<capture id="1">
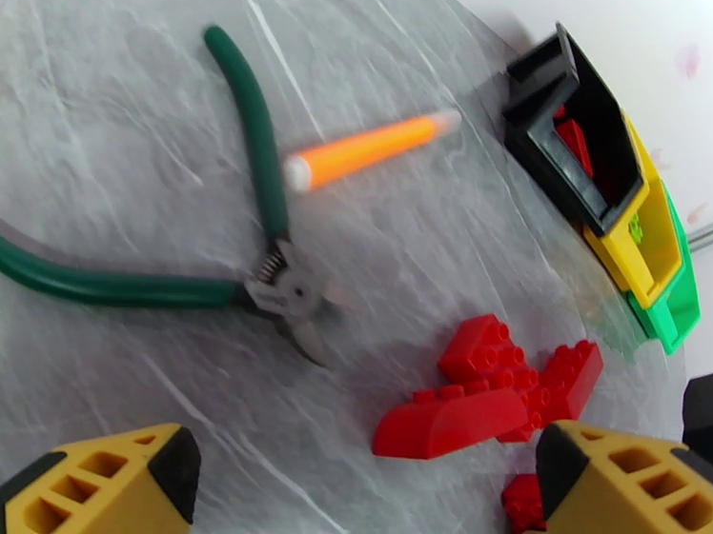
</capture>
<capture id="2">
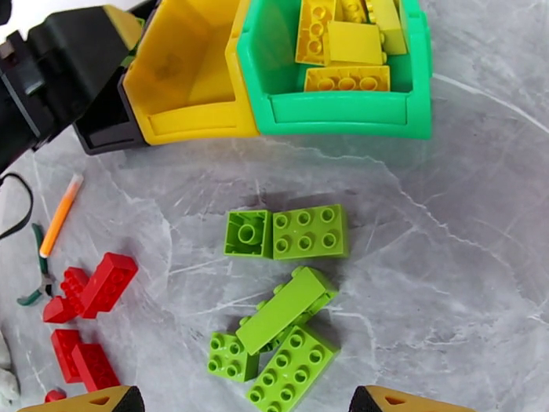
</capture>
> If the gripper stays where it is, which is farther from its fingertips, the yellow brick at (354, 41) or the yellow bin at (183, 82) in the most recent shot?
yellow bin
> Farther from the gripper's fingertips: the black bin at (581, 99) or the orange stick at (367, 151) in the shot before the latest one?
black bin
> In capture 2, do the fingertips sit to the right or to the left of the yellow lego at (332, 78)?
left
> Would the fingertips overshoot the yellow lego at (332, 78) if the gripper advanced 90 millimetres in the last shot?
No.
